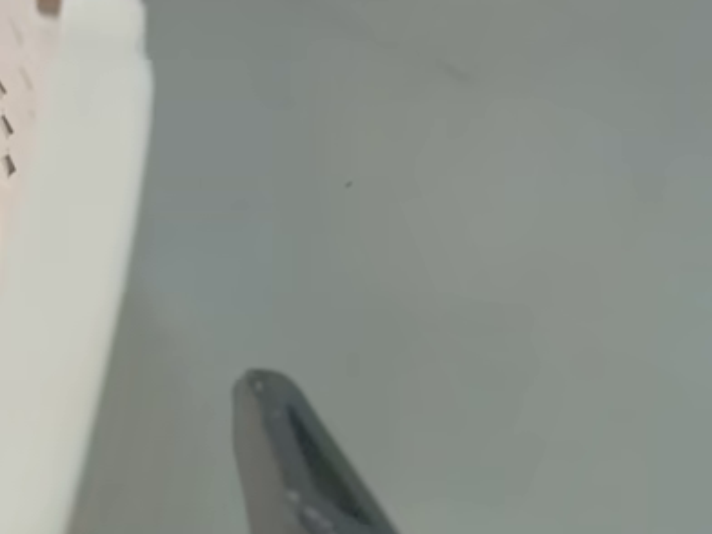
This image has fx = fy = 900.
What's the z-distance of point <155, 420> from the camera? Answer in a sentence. Looking through the camera, point <155, 420> is about 227 mm away.
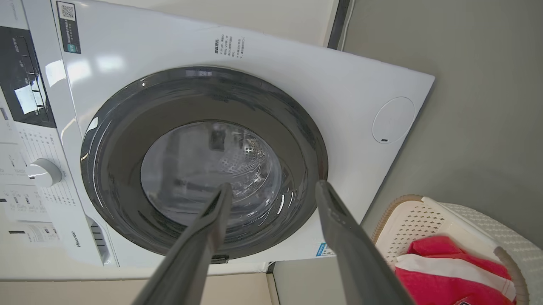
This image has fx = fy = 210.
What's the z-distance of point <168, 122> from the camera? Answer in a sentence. Looking through the camera, point <168, 122> is about 333 mm away.
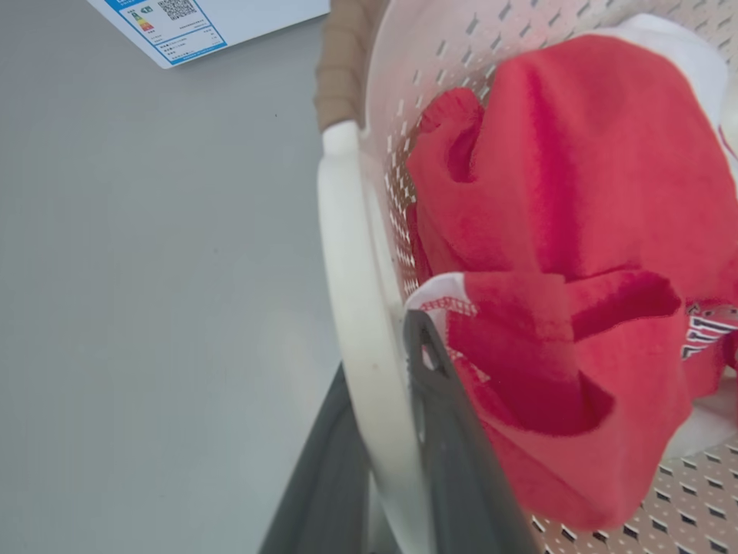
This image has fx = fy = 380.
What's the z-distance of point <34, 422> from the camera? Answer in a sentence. Looking through the camera, point <34, 422> is about 455 mm away.
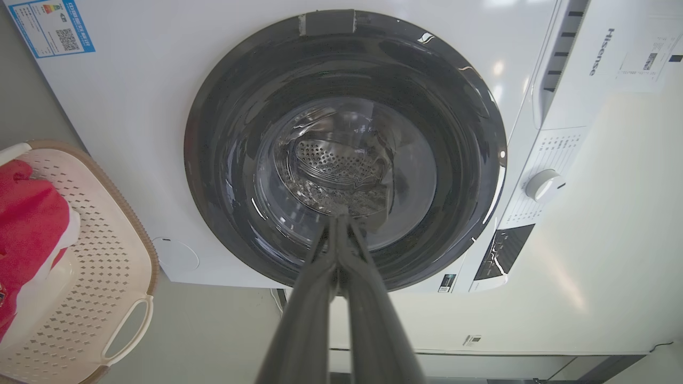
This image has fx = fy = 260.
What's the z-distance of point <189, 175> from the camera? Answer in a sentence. Looking through the camera, point <189, 175> is about 407 mm away.
